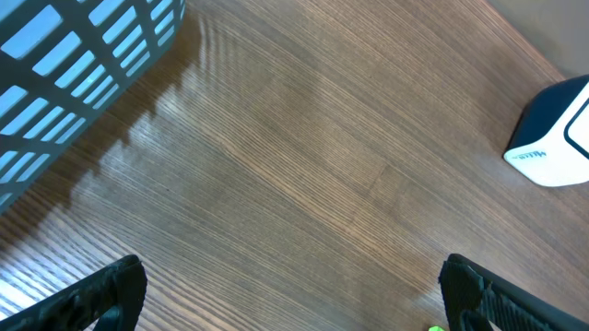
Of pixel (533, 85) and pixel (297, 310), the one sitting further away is pixel (533, 85).
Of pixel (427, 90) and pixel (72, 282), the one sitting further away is pixel (427, 90).
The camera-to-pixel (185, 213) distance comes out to 11.5 in.
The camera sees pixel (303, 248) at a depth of 12.5 in.
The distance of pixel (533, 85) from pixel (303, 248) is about 15.9 in.
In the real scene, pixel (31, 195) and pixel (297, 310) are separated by 10.6 in, point to point.
